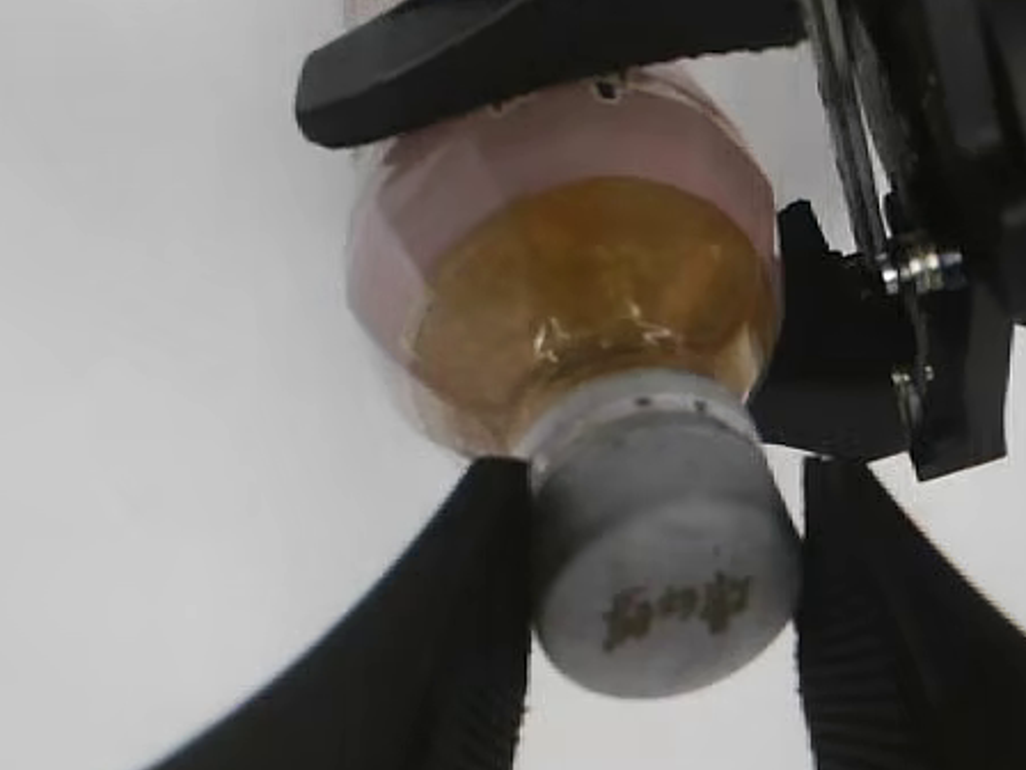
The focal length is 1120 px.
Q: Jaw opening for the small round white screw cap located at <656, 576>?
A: 2.6 centimetres
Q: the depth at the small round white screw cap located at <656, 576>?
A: 10.9 centimetres
